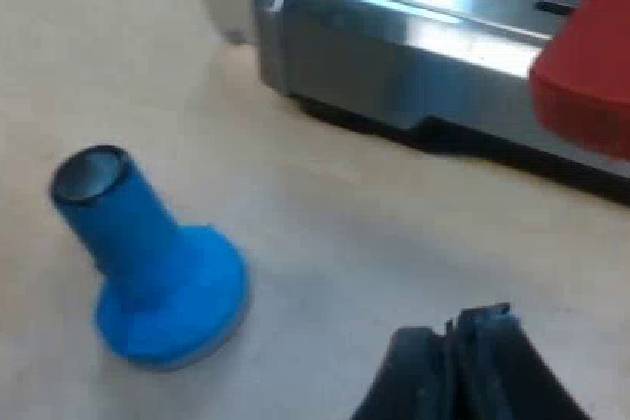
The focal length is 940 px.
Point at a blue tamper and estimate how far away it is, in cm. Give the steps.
Pixel: (146, 268)
Edge pixels: (118, 148), (194, 357)
Size in pixels = √((194 - 118)² + (357 - 148)²) = 222 px
Physical size ≈ 7.2 cm
Depth = focal length · physical size / size in pixels = 940 · 7.2 / 222 = 30.5 cm
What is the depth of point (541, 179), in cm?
33.2
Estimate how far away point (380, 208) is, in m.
0.338
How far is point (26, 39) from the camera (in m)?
0.453
